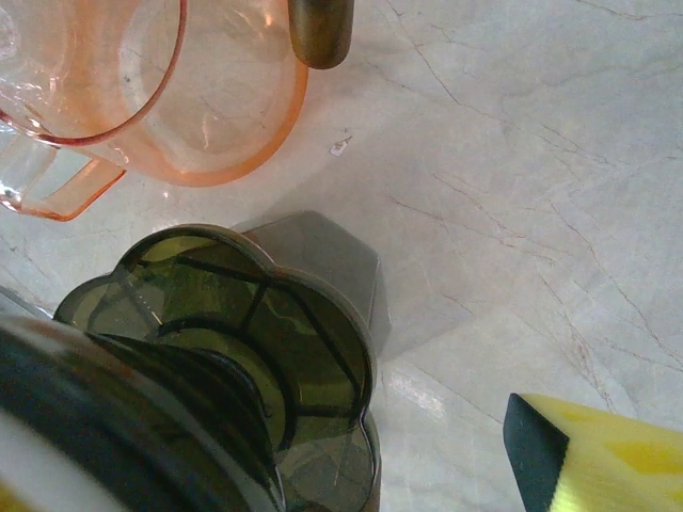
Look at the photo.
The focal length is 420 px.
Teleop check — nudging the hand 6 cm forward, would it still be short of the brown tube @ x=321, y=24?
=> Yep
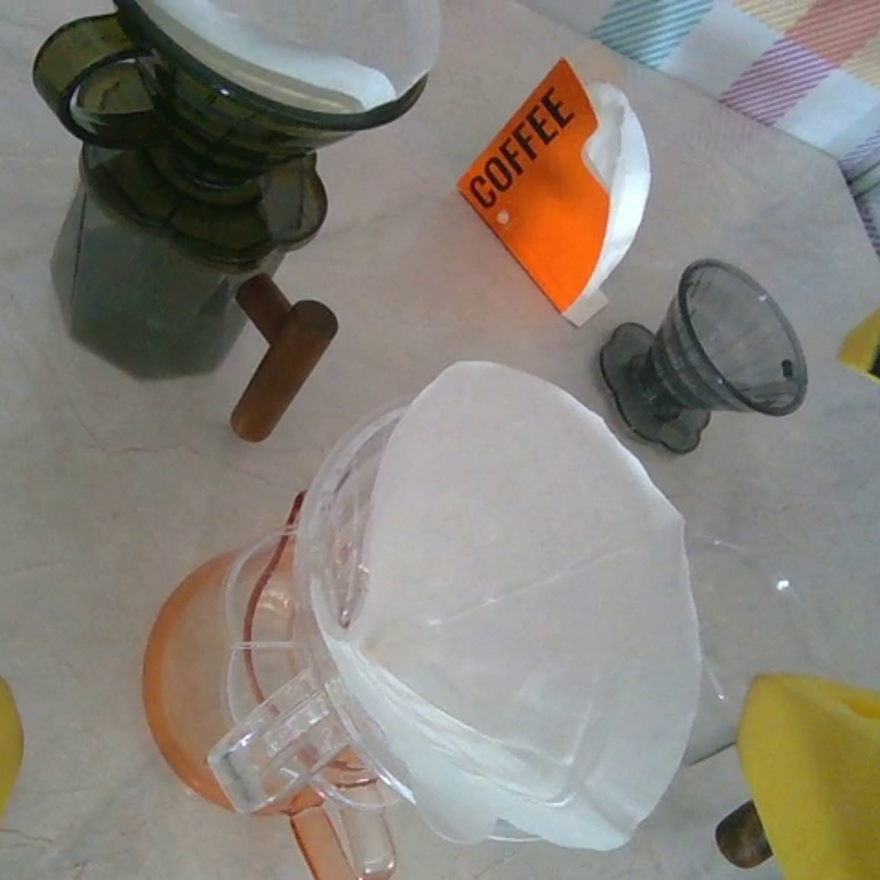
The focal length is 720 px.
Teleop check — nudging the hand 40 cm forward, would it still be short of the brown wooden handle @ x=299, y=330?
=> Nope
